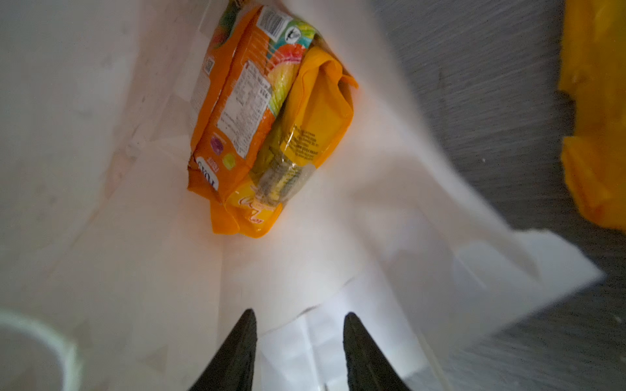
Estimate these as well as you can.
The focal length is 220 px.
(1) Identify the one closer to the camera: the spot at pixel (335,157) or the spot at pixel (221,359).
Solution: spot at pixel (221,359)
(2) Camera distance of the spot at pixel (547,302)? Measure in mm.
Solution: 106
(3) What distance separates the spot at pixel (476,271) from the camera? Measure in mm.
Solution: 125
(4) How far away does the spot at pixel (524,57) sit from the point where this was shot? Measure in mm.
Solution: 128
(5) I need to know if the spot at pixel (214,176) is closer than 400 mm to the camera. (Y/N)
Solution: Y.
